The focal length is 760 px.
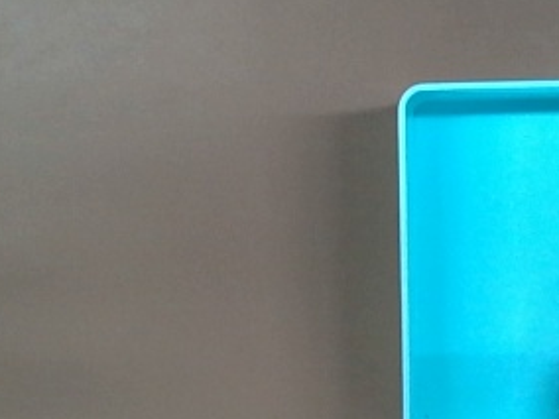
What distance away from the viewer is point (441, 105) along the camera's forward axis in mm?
543

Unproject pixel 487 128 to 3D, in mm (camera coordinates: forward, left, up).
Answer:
(546, -151, 59)

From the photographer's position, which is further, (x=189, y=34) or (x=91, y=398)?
(x=91, y=398)

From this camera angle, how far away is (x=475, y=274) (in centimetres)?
56.2

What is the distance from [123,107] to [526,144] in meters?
0.299

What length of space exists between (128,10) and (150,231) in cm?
16.3

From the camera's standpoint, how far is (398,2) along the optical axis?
54.4cm

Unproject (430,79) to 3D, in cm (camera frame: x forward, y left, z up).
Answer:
(54.8, -10.9, 9.4)

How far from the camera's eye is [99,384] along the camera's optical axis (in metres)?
0.620

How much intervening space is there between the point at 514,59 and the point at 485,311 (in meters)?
0.188

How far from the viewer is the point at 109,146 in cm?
59.1

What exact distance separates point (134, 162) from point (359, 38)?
7.54 inches

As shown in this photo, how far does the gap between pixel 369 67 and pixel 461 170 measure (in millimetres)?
101

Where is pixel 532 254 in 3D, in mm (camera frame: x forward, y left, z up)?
(554, -189, -34)

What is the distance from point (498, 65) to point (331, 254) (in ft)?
0.607

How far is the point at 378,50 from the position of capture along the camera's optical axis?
551 mm

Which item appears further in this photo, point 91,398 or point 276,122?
point 91,398

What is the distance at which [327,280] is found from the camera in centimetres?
58.0

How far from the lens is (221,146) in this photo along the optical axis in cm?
57.8

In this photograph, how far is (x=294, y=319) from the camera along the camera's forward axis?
0.588 m
